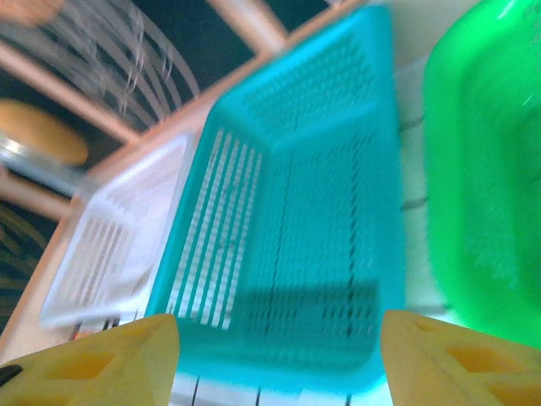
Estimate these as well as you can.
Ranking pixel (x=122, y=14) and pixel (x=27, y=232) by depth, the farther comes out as pixel (x=27, y=232).
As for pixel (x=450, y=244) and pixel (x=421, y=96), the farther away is pixel (x=421, y=96).
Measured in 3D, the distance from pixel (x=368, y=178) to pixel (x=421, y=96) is 0.11 m.
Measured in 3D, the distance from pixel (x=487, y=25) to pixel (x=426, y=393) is 0.28 m.
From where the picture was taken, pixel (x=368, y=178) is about 0.36 m away.
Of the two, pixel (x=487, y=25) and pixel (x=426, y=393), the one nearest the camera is pixel (x=426, y=393).
